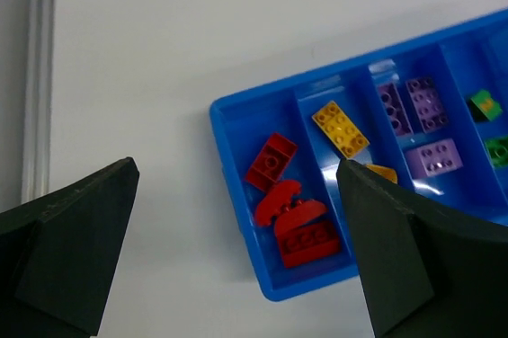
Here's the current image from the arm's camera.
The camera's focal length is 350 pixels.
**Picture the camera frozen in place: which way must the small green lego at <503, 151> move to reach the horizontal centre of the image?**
left

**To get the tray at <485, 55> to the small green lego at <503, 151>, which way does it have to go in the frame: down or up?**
down

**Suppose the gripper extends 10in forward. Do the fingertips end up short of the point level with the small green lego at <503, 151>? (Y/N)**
N

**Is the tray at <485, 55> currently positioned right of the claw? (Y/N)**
Y

